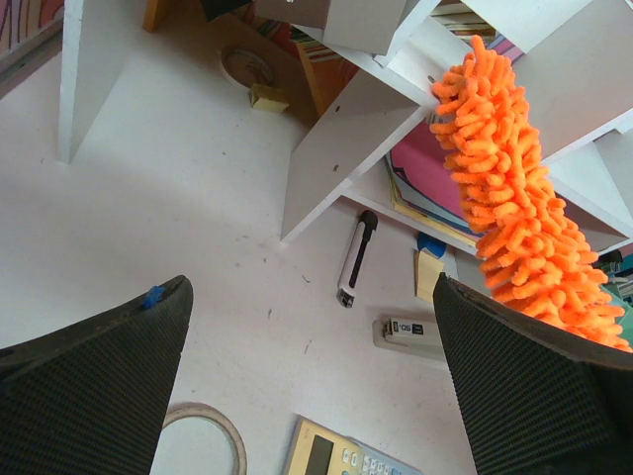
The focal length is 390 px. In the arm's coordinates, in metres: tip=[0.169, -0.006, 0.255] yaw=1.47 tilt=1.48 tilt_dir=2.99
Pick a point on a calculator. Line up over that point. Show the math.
Calculator: at (319, 450)
Spot straight below the gripper: (160, 398)
Error right in the image: about 0.150 m
Error up in the image: about -0.032 m
Image right, in the arm's axes = (cos(yaw), sin(yaw)) = (cos(1.47), sin(1.47)) = (0.101, 0.995)
Image up, in the arm's axes = (-sin(yaw), cos(yaw)) = (-0.995, 0.101)
Move = error right * image right + error up * image up = 0.150 * (0.101, 0.995) + (-0.032) * (-0.995, 0.101) = (0.047, 0.146) m
Target = tip + move = (0.169, -0.006) + (0.047, 0.146) = (0.216, 0.140) m
Distance to move = sqrt(0.047^2 + 0.146^2) = 0.153 m
Lined up before the move (within 0.02 m)? 0.153 >= 0.02, so no
